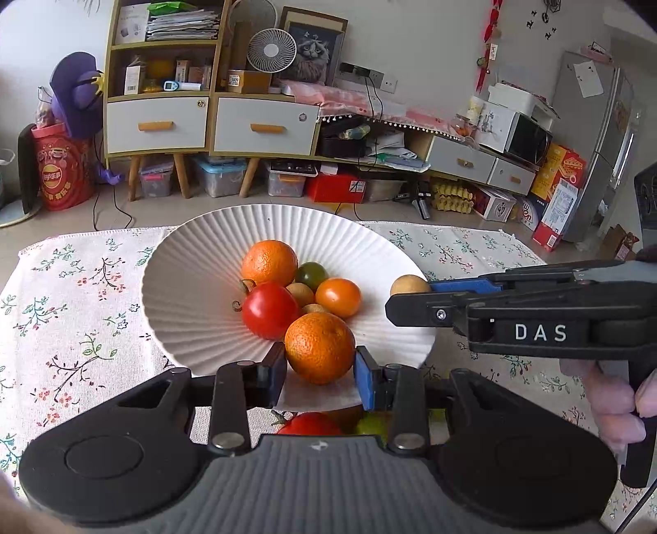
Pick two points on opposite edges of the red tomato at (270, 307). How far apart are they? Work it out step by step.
Physical span ≈ 3.4 cm
Opposite edges: (251, 332), (286, 289)
Span in pixels = √((286 - 251)² + (332 - 289)²) = 55 px
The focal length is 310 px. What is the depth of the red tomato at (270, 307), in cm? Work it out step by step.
Distance from the camera = focal length × physical span / span in pixels = 310 × 3.4 / 55 = 19.2 cm
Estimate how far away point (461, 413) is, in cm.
7.0
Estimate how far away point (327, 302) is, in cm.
20.8
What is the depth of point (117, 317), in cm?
18.9
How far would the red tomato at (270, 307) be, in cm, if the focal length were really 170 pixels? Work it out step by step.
Distance from the camera = focal length × physical span / span in pixels = 170 × 3.4 / 55 = 10.5 cm
